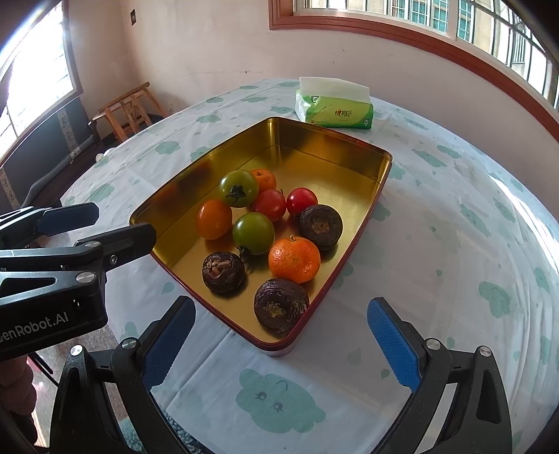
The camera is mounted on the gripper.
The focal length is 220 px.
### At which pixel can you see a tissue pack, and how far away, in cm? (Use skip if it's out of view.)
x=335, y=112, 32cm

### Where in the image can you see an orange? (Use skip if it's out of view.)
x=294, y=259

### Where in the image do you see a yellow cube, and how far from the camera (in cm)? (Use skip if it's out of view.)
skip

